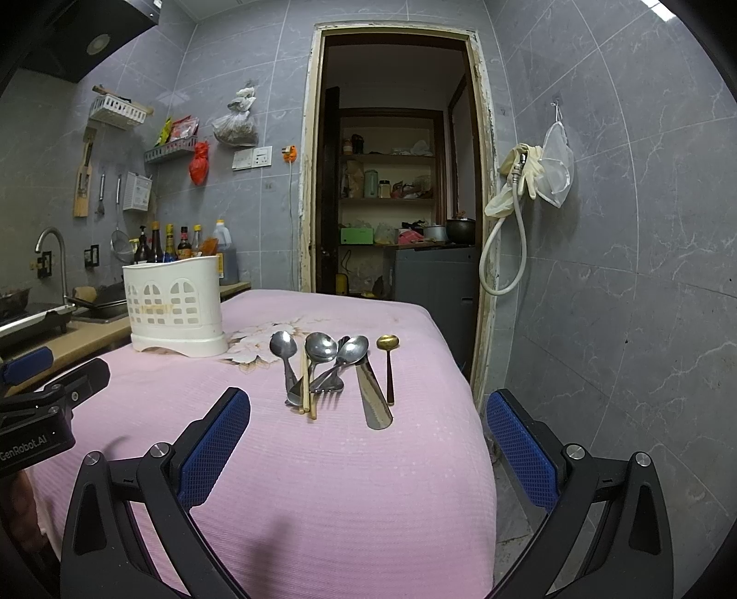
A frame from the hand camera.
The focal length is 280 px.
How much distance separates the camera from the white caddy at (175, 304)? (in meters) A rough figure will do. 0.31 m.
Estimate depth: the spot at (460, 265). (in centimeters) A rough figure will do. 139 cm.
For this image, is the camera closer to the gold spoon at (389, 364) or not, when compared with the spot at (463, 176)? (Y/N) Y.
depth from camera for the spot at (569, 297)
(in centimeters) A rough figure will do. 66 cm.
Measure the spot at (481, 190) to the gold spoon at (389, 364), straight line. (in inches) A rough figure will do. 39 in.
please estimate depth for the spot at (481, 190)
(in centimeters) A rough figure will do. 100 cm.
